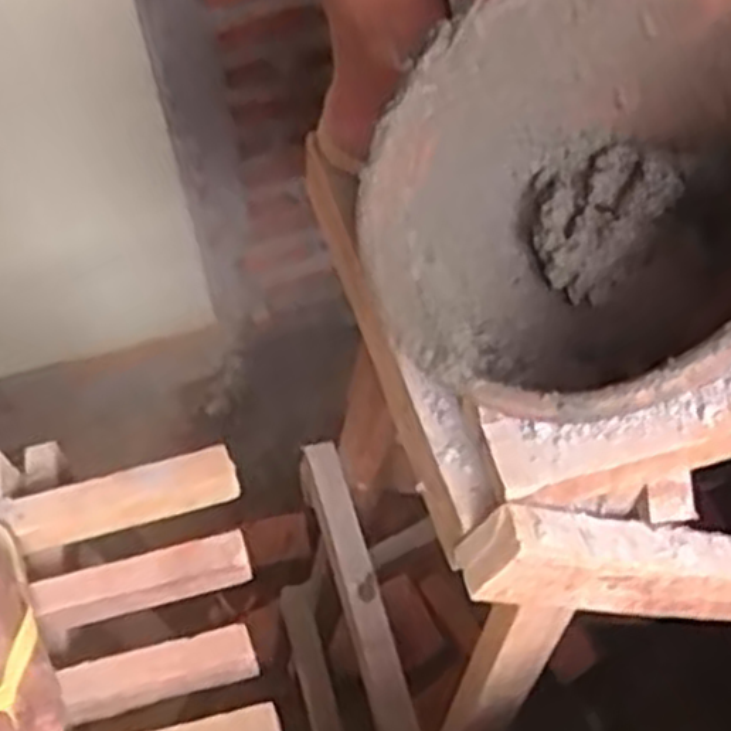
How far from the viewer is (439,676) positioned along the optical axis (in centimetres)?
194.8

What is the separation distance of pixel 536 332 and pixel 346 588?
663 mm

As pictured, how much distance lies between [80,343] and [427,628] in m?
0.989

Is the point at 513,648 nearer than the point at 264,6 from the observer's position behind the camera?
Yes

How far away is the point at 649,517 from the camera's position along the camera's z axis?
0.686 m

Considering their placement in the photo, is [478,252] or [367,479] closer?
[478,252]

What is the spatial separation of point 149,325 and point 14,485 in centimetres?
131.3

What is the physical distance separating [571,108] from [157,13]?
1.201 meters

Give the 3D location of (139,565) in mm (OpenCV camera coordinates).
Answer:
(-205, 184, 937)

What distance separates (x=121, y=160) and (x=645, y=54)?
6.089 feet

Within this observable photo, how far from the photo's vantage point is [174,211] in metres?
2.309

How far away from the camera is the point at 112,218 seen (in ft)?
7.664

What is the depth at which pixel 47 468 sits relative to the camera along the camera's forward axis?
105.2 centimetres

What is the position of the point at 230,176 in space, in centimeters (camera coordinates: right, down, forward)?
(-23.8, -32.3, 193.5)

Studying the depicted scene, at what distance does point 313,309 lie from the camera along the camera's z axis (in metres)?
2.209

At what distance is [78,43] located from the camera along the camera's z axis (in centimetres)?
227.5

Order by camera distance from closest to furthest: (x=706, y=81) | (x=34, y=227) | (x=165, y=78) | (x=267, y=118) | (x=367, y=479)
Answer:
(x=706, y=81) < (x=367, y=479) < (x=165, y=78) < (x=267, y=118) < (x=34, y=227)

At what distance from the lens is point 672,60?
0.607 metres

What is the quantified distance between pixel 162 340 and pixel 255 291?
0.259 metres

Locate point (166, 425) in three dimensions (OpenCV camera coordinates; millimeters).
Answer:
(-434, 138, 2298)

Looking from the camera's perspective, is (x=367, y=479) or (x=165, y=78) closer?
(x=367, y=479)

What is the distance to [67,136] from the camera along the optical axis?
2315 millimetres

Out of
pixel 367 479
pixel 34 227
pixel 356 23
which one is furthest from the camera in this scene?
pixel 34 227
